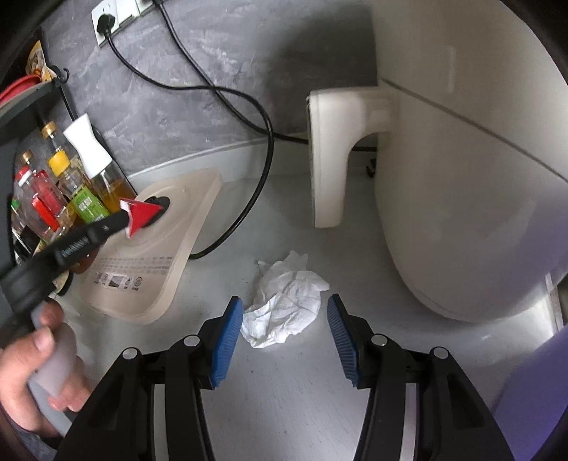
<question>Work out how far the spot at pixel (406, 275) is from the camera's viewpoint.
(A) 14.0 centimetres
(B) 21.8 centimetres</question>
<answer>(A)</answer>
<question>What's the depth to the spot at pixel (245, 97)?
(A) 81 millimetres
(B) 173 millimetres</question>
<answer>(B)</answer>
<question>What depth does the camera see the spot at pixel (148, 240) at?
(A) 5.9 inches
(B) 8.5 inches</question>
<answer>(B)</answer>
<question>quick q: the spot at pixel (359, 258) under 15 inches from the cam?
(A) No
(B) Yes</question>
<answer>(B)</answer>
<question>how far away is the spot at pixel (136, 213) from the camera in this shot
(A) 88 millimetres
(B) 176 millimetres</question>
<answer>(B)</answer>
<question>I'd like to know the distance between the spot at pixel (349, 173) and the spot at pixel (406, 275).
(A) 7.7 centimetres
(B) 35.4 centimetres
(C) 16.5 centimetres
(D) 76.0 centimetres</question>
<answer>(C)</answer>
